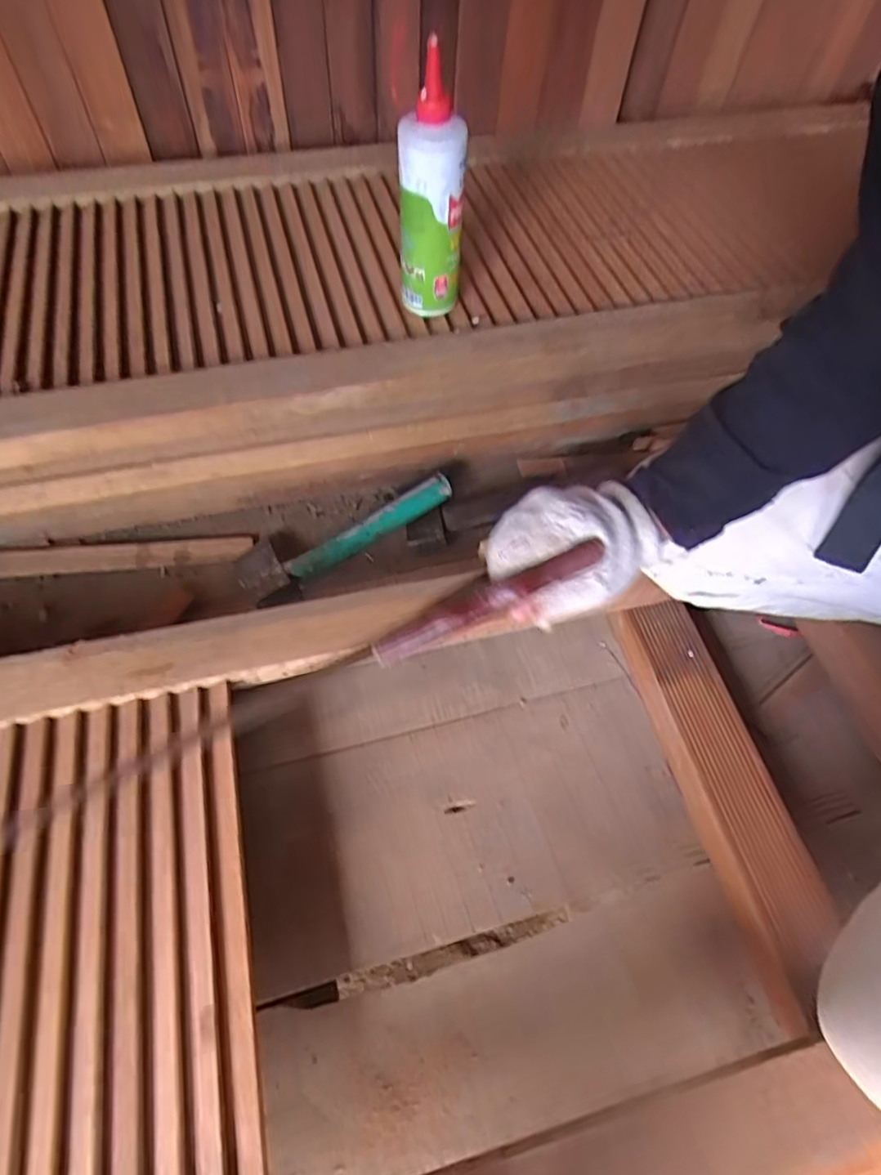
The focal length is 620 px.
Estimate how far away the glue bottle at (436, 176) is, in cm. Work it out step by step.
Edges: (431, 33), (429, 319)
Physical size ≈ 29.2 cm
Size in pixels = √((431 − 429)² + (319 − 33)²) = 286 px
Depth = focal length × physical size ÷ size in pixels = 620 × 29.2 ÷ 286 = 63.3 cm
